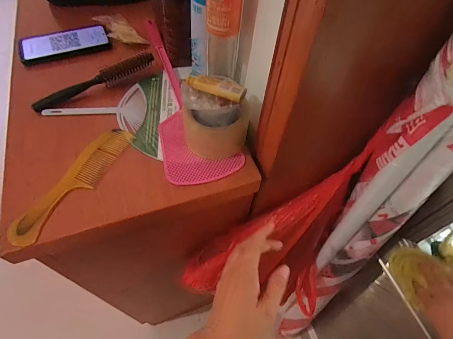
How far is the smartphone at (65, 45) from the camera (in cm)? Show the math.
Opposite edges: (18, 53), (107, 35)
Real size across the view ≈ 18.3 cm
Size in the image = √((107 − 18)² + (53 − 35)²) = 91 px
Focal length ≈ 280 px
Depth = focal length × real size ÷ size in the image = 280 × 18.3 ÷ 91 = 56.3 cm
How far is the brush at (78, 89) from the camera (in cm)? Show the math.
Opposite edges: (32, 108), (153, 56)
Real size across the view ≈ 23.1 cm
Size in the image = √((153 − 32)² + (108 − 56)²) = 132 px
Depth = focal length × real size ÷ size in the image = 280 × 23.1 ÷ 132 = 49.0 cm
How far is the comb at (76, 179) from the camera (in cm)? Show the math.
Opposite edges: (125, 130), (12, 245)
Real size across the view ≈ 22.6 cm
Size in the image = √((125 − 12)² + (245 − 130)²) = 161 px
Depth = focal length × real size ÷ size in the image = 280 × 22.6 ÷ 161 = 39.3 cm
